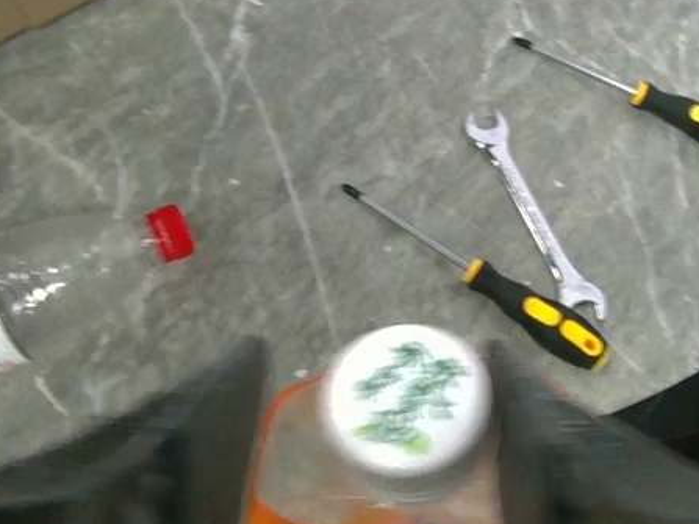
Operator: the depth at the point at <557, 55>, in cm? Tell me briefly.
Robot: Along the camera's viewing axis, the point at <557, 55> is 50.1 cm out.
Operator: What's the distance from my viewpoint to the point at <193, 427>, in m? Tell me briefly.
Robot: The z-distance from the camera to the point at <193, 427> is 0.094 m.
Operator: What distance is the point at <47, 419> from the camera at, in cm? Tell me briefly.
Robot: The point at <47, 419> appears at a camera distance of 38.9 cm.
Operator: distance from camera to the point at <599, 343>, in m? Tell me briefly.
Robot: Relative to the camera, the point at <599, 343> sits at a depth of 0.408 m.
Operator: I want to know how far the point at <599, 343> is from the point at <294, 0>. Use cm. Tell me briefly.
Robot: Measured point to point, the point at <599, 343> and the point at <294, 0> are 31.8 cm apart.
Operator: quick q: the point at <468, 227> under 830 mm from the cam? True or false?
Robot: true
